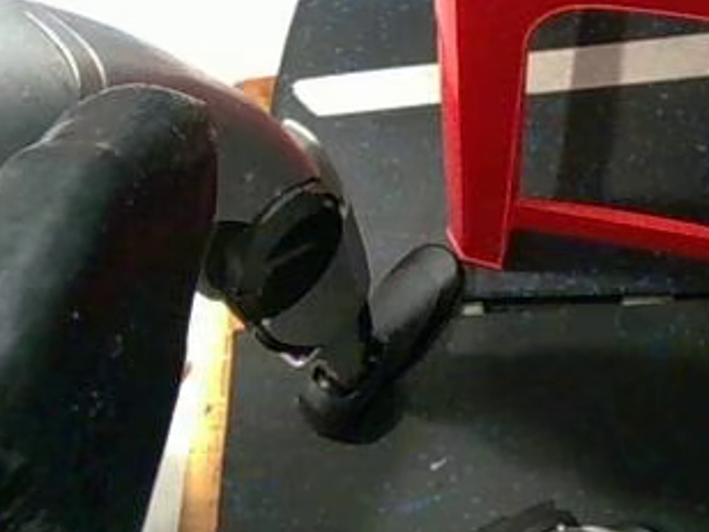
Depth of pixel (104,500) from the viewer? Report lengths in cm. Roughly 7.3 cm from the viewpoint.
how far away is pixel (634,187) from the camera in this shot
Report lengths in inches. Close to 32.9 in.
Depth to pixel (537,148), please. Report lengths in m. Estimated at 0.882 m.
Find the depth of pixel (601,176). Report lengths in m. Approximately 0.850 m.
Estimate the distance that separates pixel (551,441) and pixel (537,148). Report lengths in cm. roughly 27.7 cm
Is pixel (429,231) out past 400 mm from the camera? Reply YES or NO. YES
